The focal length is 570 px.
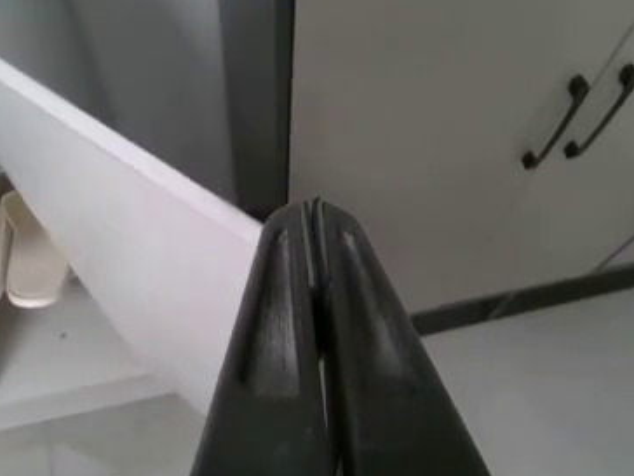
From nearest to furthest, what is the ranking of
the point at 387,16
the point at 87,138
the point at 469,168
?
the point at 87,138
the point at 387,16
the point at 469,168

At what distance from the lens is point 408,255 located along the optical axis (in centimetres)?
77.0

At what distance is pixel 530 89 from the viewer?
535mm

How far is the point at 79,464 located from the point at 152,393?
0.575 ft

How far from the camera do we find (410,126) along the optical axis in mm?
525

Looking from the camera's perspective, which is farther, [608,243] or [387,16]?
[608,243]

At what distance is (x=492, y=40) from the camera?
46.3 centimetres

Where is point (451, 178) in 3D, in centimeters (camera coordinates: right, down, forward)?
(14.2, -6.3, 62.7)

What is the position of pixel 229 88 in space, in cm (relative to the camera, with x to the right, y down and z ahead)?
(-12.8, -21.5, 81.9)

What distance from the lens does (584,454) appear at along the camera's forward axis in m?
1.066

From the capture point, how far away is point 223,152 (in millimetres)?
962

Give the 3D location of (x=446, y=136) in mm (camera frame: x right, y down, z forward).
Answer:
(121, -95, 556)

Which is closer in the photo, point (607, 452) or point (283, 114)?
point (283, 114)

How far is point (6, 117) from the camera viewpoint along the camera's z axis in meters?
0.321

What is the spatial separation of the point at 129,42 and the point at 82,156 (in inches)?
19.70

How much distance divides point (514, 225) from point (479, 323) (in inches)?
16.24

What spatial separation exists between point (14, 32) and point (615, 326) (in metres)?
1.147

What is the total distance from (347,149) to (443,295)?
1.626ft

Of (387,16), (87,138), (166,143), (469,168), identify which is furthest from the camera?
(166,143)

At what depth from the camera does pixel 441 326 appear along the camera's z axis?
110.9 centimetres

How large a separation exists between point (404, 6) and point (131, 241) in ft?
0.801

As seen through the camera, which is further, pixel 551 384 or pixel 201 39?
pixel 551 384

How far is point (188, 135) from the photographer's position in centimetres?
90.3
